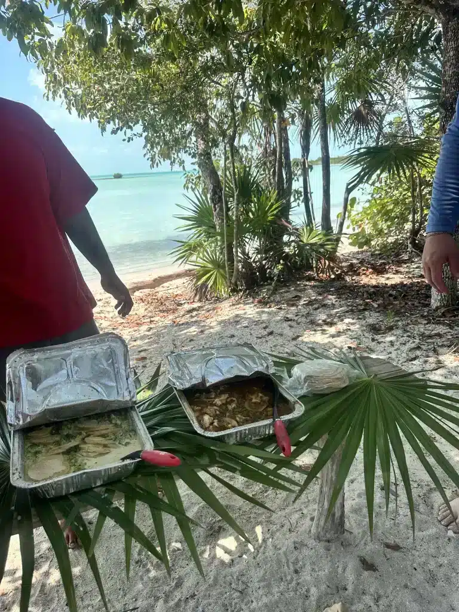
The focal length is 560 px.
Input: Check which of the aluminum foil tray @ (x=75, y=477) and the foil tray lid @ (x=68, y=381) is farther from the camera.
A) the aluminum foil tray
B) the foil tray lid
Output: B
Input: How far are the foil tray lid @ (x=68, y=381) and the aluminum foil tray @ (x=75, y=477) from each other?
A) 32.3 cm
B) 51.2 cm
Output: A
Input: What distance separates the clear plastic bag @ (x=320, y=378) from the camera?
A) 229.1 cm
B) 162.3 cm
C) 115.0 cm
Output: B
